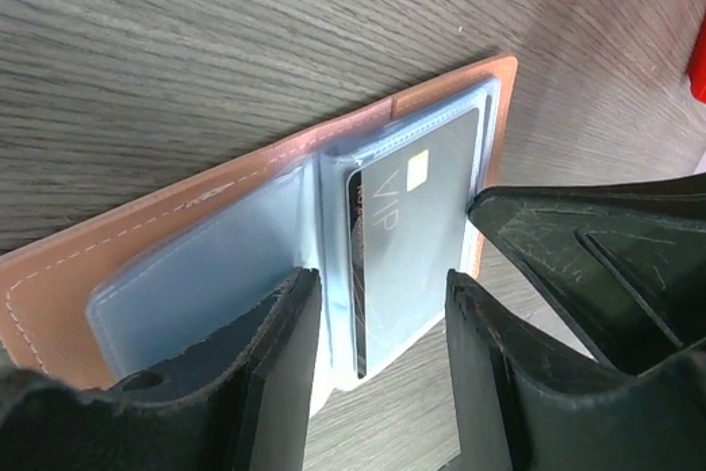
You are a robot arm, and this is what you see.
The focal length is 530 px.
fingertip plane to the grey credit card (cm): 2
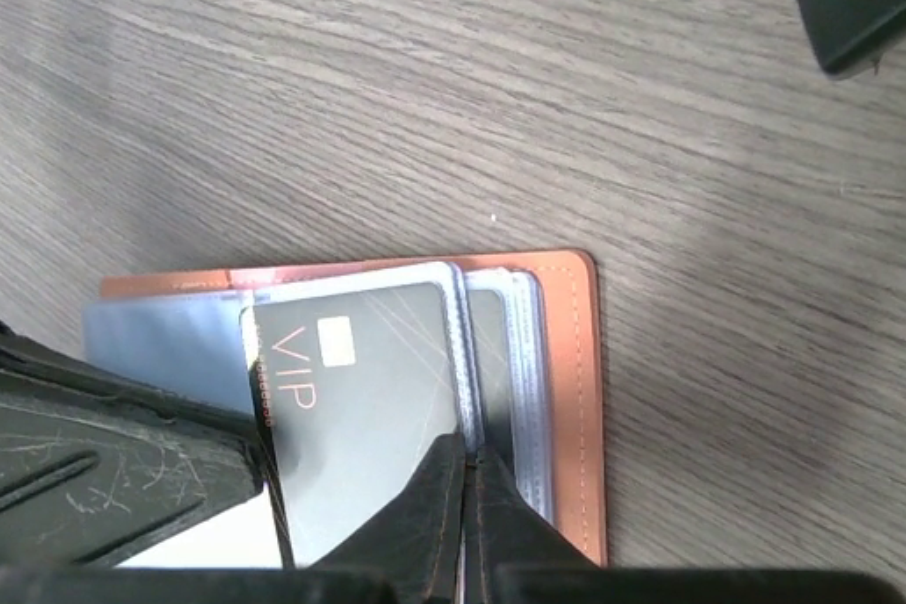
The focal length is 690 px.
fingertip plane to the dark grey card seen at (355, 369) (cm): 2
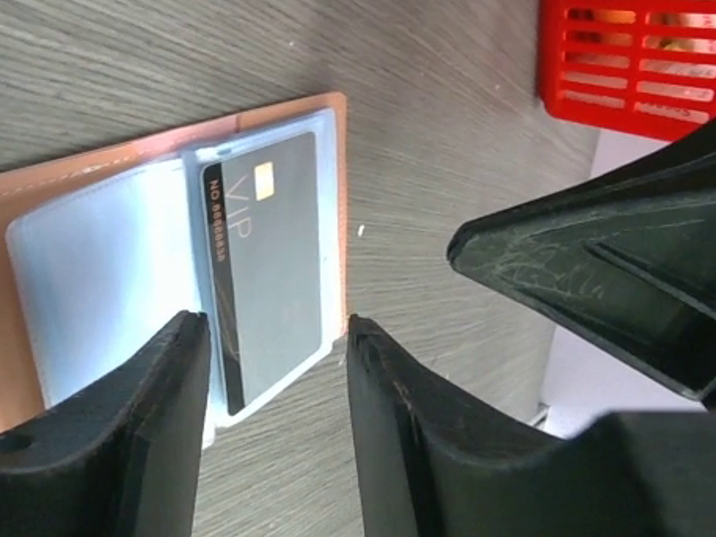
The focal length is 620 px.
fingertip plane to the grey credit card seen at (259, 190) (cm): 6
